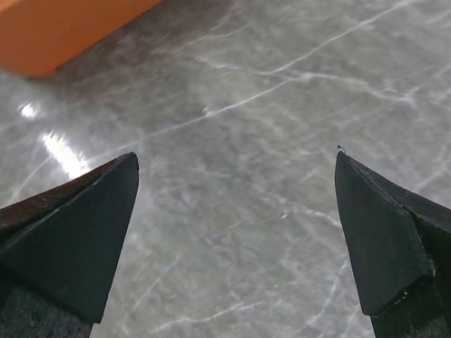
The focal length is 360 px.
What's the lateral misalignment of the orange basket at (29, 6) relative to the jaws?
0.203 m to the left

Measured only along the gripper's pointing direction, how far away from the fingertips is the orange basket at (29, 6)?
~0.213 m

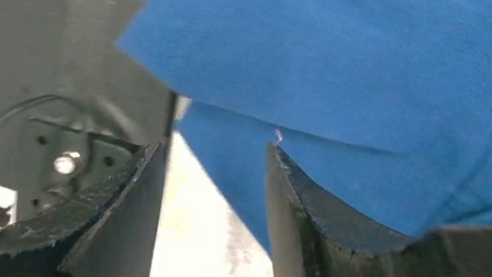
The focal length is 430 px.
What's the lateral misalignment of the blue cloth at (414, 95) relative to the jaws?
0.077 m to the right

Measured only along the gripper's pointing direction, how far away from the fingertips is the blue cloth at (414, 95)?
~0.027 m

